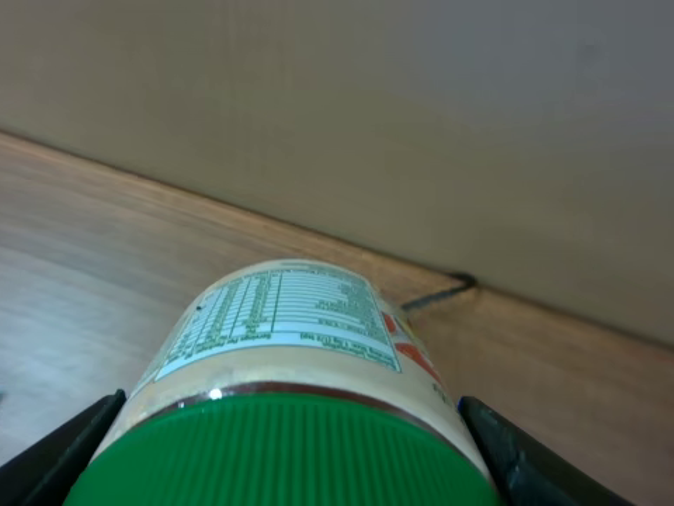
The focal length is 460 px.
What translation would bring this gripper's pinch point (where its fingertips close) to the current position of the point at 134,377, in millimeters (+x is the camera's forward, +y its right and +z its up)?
(210, -132, -52)

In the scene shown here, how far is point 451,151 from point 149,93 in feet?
0.632

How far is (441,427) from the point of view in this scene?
2.77 inches

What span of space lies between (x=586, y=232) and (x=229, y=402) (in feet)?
0.884

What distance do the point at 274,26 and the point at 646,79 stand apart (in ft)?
0.516

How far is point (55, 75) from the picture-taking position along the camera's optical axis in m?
0.296

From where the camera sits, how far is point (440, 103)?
0.748 ft

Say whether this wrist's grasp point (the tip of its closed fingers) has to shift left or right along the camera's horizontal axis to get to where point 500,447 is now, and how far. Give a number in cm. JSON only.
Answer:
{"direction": "right", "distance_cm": 3.6}

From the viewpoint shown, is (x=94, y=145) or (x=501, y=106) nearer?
(x=501, y=106)

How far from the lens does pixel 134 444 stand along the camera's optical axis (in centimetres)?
6.2

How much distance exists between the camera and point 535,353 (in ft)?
1.129

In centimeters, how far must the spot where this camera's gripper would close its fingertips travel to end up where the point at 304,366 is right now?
3.1

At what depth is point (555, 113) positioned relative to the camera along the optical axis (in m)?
0.214

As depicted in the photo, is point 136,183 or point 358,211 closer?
point 358,211

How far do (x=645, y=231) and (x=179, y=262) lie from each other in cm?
30.2

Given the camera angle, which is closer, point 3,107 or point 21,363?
point 21,363

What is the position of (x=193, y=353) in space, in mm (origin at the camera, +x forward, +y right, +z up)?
(76, -25, -17)

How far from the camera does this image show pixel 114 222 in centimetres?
35.6

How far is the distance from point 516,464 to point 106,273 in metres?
0.335

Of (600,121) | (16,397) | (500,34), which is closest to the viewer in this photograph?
(500,34)

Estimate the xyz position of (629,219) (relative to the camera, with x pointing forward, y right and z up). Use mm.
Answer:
(259, 156, 18)

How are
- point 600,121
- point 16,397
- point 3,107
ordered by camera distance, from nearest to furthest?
point 600,121 → point 16,397 → point 3,107

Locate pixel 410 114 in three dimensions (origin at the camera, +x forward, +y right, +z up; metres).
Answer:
(0.240, 0.037, 0.071)

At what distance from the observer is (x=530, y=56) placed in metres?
0.194

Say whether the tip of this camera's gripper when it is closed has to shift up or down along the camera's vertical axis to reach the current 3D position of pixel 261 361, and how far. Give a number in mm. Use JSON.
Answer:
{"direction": "up", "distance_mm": 18}

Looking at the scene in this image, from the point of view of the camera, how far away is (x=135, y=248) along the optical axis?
1.140 feet

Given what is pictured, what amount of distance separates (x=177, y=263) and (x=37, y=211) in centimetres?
13.2
